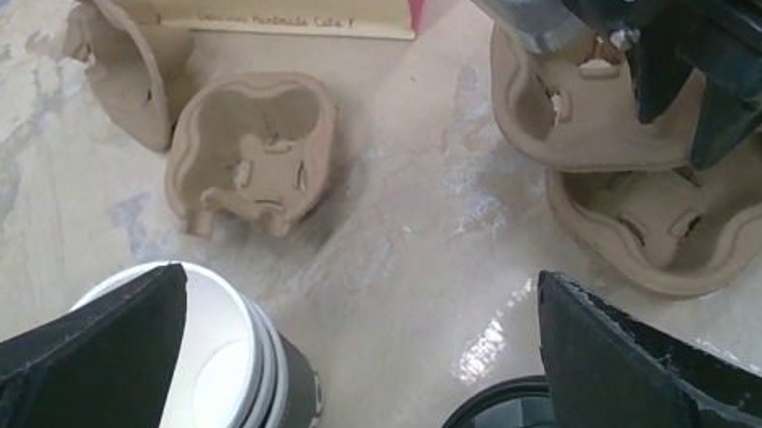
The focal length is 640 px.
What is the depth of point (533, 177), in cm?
39.0
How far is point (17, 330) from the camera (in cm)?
41.6
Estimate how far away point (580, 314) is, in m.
0.12
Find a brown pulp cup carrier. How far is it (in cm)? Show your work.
Pixel: (249, 156)
Opposite edges: (168, 156), (331, 153)
Apparent size = sqrt((331 - 168)^2 + (156 - 153)^2) = 163 px
Physical size: about 10.2 cm
Depth = focal length * physical size / apparent size = 640 * 10.2 / 163 = 40.0 cm
